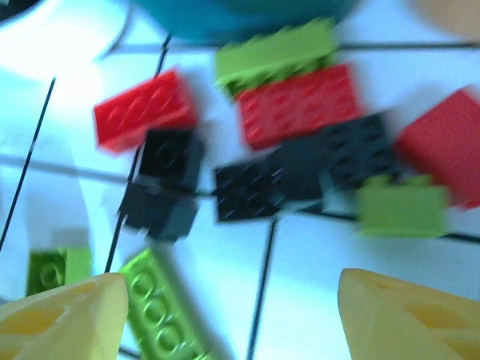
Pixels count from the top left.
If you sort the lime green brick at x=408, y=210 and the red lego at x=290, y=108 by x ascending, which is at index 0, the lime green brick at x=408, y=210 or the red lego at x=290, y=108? The red lego
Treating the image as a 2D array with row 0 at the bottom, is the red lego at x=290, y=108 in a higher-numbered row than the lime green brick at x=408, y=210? Yes
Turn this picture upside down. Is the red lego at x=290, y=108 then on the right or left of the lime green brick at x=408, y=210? Right
